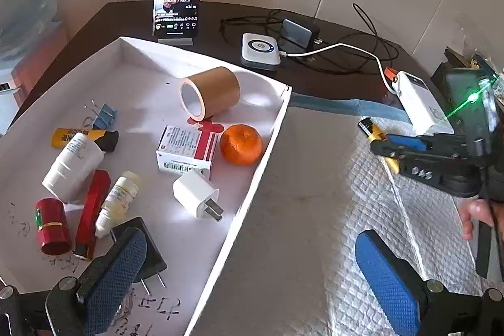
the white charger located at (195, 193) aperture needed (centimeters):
2.8
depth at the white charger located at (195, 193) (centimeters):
19.1
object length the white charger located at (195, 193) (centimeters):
4.7
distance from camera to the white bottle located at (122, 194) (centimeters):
18.7
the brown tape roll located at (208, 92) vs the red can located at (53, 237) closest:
red can
